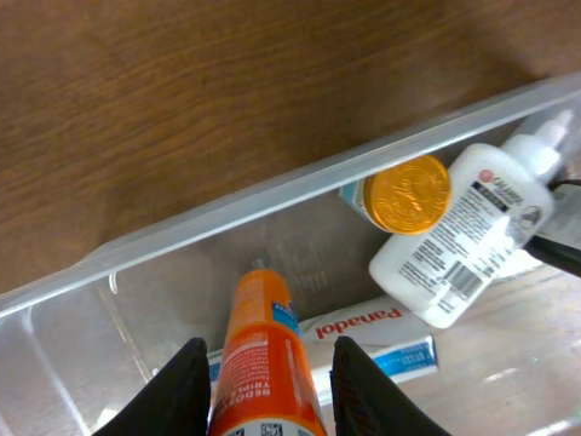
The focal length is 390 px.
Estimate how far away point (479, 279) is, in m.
0.215
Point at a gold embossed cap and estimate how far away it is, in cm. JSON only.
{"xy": [407, 193], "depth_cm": 17.9}
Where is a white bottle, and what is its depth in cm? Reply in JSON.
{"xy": [436, 267], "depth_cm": 20.9}
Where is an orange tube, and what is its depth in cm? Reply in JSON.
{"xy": [266, 405], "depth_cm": 7.7}
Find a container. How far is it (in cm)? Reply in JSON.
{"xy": [548, 351], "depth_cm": 27.2}
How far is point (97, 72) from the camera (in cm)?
20.8
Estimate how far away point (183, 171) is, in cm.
22.2
